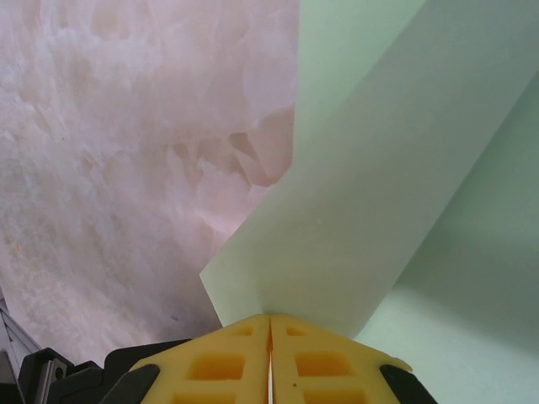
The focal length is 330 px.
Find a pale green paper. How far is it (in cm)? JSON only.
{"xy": [324, 247], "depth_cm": 10.4}
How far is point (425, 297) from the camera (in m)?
0.10
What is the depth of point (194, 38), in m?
0.12
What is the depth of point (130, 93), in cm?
15.9
